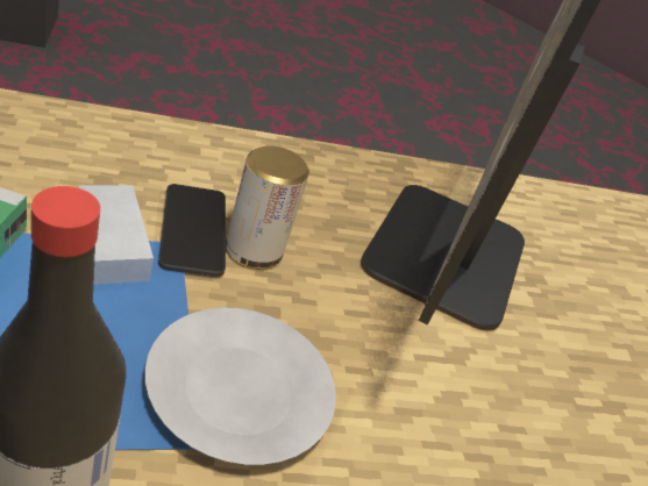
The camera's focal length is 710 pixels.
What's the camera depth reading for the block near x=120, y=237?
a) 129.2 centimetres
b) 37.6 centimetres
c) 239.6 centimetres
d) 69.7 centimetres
d)
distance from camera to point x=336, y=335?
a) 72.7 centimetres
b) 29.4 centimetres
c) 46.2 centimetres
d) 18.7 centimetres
a)
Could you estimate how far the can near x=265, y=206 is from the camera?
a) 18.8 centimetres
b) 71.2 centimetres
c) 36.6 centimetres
b)
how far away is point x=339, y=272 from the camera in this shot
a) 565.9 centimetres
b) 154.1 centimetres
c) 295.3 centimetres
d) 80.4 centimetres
d)
